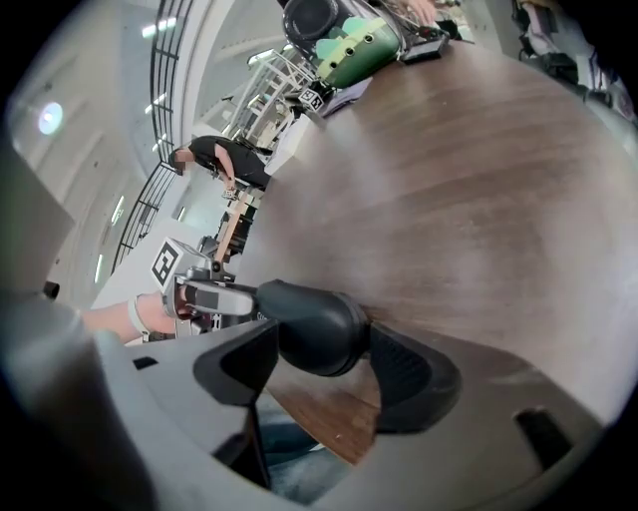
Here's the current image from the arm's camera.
| the spot at pixel (x=405, y=143) distance to camera | 0.155 meters |
| the spot at pixel (x=383, y=156) distance to camera | 0.176 meters |
| the spot at pixel (x=258, y=117) distance to camera | 2.109 meters |
| the spot at pixel (x=415, y=210) distance to camera | 0.126 meters |
| the spot at pixel (x=450, y=292) distance to camera | 0.087 meters |
| the spot at pixel (x=322, y=245) distance to camera | 0.208 meters |
